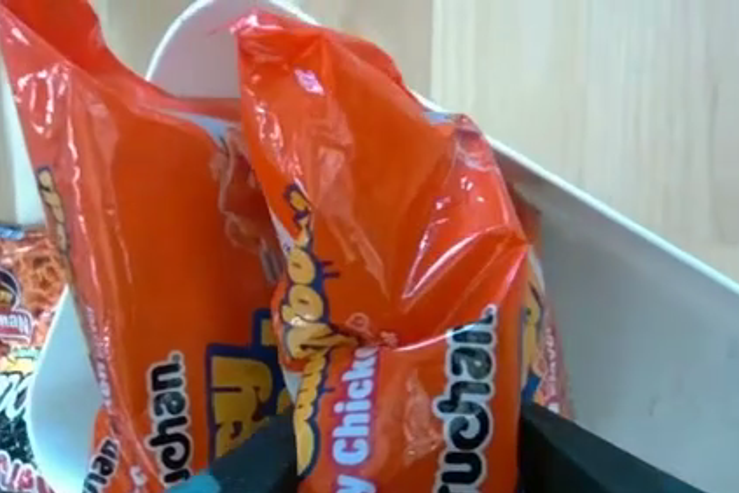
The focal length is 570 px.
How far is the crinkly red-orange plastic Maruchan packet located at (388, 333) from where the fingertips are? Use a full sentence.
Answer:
The distance from the fingertips to the crinkly red-orange plastic Maruchan packet located at (388, 333) is 2.9 centimeters.
